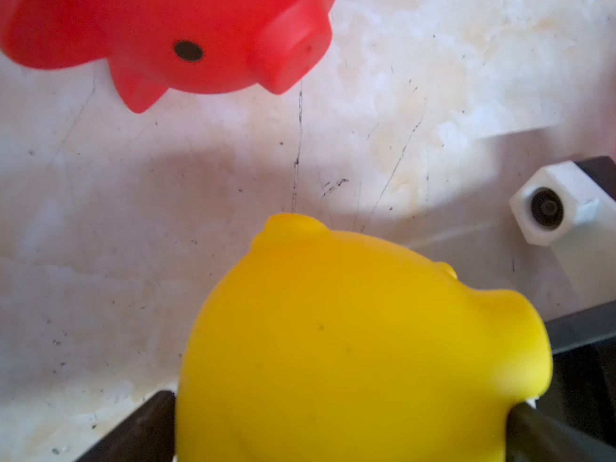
How far forward along the tool axis does the red piggy bank located at x=197, y=20 sit relative to the gripper's fingertips (cm)?
approximately 3.3 centimeters

For alignment with the red piggy bank located at x=197, y=20, how much vertical motion in the tool frame does the gripper need (cm)?
up 9.6 centimeters

Check whether the red piggy bank located at x=197, y=20 lies right of the TCP. True or false?
false

